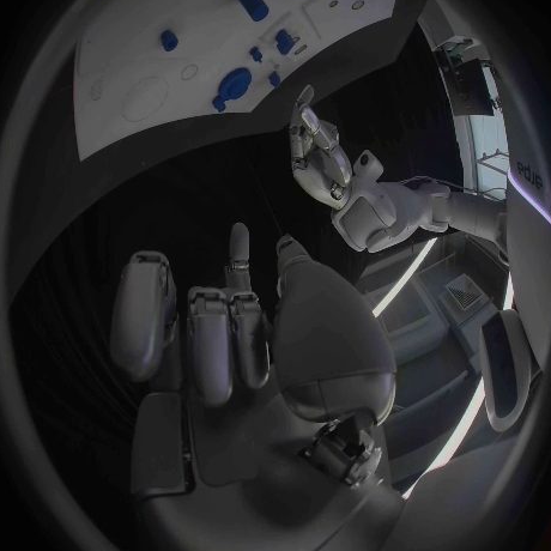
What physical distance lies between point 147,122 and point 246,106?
9.59 inches

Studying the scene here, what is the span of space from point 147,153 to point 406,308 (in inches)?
115.55

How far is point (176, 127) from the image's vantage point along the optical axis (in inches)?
8.09

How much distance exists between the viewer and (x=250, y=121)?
1.311ft

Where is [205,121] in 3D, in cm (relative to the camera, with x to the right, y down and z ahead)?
(-14.3, -25.6, 25.4)

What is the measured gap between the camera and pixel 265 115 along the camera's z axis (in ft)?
1.37

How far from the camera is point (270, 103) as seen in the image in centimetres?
35.2

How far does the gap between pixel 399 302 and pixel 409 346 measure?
22.62 inches

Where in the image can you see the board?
(129, 70)

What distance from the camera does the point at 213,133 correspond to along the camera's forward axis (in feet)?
1.07

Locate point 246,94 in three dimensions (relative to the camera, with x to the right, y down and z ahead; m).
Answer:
(-0.058, -0.302, 0.247)

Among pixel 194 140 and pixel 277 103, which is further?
pixel 277 103

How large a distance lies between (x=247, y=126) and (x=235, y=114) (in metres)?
0.13

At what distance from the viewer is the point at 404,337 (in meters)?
1.90

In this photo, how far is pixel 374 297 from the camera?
2287 mm

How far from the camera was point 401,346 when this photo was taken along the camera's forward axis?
1.90m
